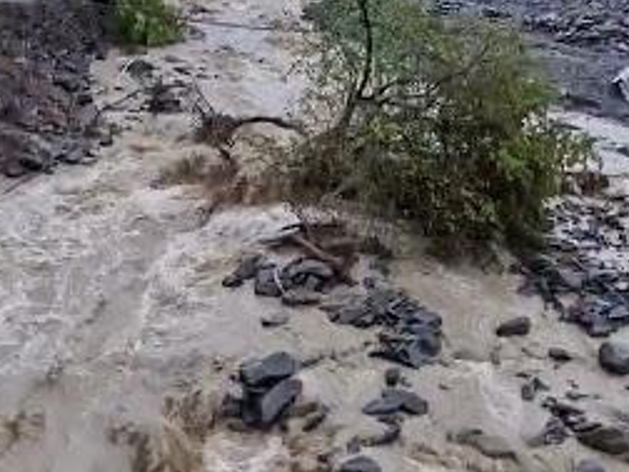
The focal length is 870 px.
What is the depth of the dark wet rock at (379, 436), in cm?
625.2
